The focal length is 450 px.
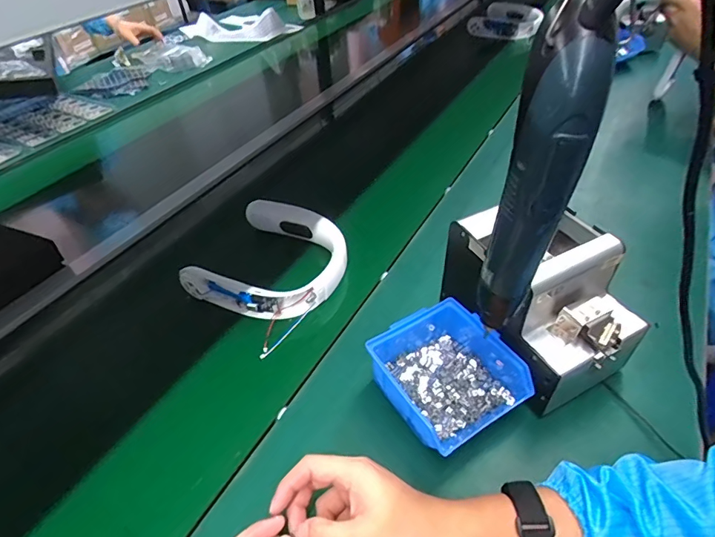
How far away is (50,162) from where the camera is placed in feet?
3.342

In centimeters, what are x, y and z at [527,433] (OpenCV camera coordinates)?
(17.7, 17.1, 46.5)

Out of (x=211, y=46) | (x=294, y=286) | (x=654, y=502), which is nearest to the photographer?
(x=654, y=502)

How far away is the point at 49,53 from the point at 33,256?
2.192 feet

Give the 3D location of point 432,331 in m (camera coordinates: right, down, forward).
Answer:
(0.091, 0.076, 0.543)

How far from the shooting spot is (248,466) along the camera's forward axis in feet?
1.494

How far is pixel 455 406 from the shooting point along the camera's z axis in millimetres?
466

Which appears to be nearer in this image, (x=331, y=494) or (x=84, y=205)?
(x=331, y=494)

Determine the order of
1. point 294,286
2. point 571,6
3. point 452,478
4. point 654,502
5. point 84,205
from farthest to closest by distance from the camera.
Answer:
point 84,205, point 294,286, point 452,478, point 654,502, point 571,6

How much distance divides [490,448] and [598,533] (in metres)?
0.133

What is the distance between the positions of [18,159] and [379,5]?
6.825 ft

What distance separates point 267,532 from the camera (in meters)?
0.351

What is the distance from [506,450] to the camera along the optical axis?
17.85 inches

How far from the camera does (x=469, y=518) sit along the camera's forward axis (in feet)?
1.152

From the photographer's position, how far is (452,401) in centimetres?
47.2

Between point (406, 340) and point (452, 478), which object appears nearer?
point (452, 478)

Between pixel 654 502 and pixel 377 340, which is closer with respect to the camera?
pixel 654 502

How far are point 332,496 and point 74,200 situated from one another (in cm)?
181.0

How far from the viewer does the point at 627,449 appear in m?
0.451

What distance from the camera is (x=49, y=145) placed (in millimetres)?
1024

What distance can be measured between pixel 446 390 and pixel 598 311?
0.175 meters

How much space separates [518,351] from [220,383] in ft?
1.325

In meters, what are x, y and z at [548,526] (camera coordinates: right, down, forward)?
(0.145, 0.196, 0.339)
